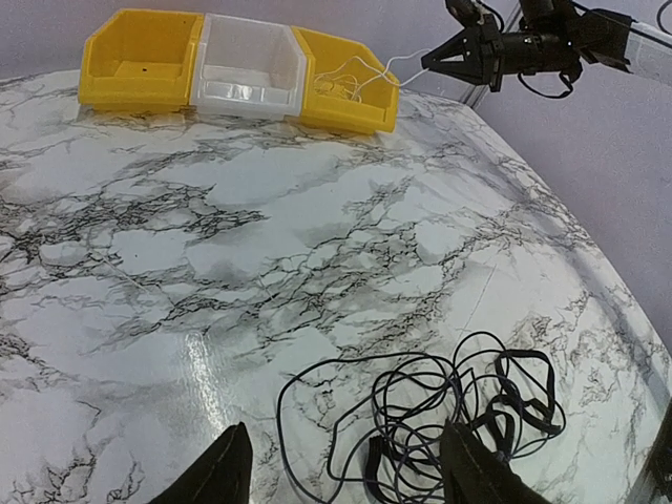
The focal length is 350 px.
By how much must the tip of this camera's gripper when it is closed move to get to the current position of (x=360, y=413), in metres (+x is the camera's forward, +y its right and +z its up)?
(0.115, 0.010, -0.043)

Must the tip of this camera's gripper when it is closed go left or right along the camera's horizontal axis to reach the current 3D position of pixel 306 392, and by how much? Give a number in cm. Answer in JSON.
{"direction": "left", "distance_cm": 2.3}

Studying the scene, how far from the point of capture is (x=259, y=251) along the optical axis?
261 millimetres

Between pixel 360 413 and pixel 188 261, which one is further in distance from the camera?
pixel 188 261

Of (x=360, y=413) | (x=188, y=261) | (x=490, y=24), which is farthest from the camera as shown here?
(x=490, y=24)

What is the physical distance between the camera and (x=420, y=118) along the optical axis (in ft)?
1.81

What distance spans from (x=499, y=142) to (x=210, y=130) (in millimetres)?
544

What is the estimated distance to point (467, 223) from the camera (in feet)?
1.27

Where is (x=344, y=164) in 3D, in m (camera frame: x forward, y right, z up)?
(0.377, 0.002, 0.103)

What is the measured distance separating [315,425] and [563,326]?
11.72 inches

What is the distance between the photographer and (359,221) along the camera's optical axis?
32.4 cm

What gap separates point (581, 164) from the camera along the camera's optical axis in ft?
1.85

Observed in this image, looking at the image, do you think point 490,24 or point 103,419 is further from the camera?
point 490,24

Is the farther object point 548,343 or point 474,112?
point 474,112

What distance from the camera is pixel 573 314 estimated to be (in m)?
0.36

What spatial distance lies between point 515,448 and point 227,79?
518 mm

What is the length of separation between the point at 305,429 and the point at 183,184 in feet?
0.71

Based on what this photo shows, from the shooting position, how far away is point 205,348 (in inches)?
7.88

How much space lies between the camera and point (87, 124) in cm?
28.3

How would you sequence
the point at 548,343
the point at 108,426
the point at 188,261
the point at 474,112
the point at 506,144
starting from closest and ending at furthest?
the point at 108,426
the point at 188,261
the point at 548,343
the point at 506,144
the point at 474,112

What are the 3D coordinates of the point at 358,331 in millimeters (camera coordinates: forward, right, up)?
(247, 11, -51)

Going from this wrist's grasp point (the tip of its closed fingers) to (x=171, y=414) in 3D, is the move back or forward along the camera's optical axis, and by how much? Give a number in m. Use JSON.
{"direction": "forward", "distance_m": 0.075}

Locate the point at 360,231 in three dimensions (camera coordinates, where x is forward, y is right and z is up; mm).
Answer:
(315, 16, 24)

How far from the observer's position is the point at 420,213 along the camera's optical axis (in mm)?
365

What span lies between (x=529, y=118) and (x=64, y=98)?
81.1cm

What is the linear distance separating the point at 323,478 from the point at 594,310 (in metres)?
0.41

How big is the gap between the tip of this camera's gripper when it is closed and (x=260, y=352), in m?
0.13
